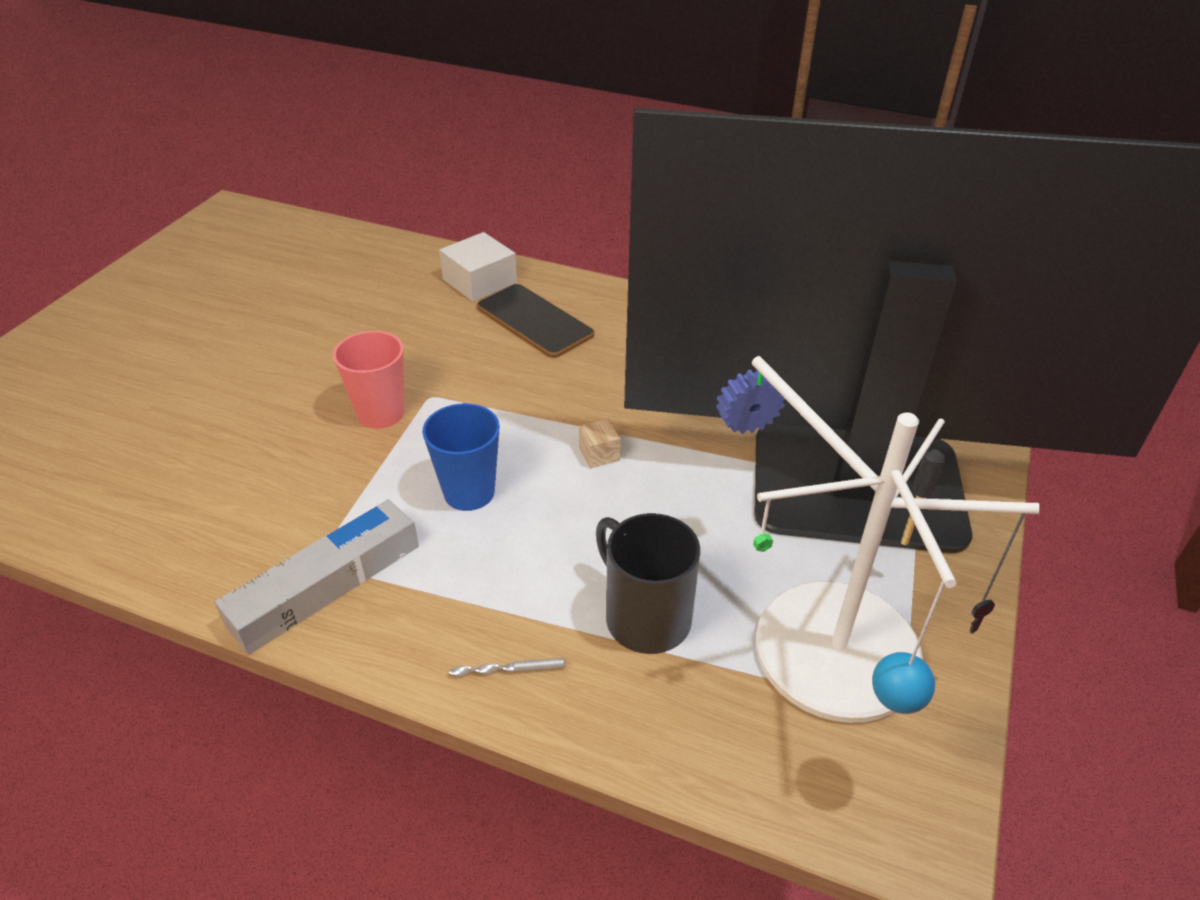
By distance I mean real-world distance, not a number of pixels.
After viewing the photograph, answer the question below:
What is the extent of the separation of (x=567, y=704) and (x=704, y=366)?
1.147ft

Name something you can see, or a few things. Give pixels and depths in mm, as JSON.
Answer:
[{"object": "ball", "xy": [903, 683], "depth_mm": 633}, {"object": "block", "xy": [599, 443], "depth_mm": 994}]

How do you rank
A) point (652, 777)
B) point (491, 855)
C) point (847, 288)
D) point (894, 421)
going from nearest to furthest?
1. point (652, 777)
2. point (847, 288)
3. point (894, 421)
4. point (491, 855)

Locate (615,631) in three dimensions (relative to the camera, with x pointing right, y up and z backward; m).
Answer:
(0.014, -0.165, -0.839)

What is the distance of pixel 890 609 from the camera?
858 millimetres

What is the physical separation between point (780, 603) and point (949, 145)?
421 mm

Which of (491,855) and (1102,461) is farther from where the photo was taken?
(1102,461)

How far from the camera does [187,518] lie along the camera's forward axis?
0.956m

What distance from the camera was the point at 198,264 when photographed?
51.95 inches

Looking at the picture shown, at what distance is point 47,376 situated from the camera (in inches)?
44.42

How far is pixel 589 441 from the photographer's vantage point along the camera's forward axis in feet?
3.265

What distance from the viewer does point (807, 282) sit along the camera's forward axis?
83.3 centimetres

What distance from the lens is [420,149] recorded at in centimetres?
350.0

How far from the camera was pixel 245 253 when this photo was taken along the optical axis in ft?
4.405

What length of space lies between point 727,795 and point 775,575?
237 millimetres

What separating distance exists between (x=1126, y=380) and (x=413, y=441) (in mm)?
728

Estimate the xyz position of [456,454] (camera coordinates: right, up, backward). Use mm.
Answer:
(-139, -4, -895)

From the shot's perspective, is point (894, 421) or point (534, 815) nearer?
point (894, 421)
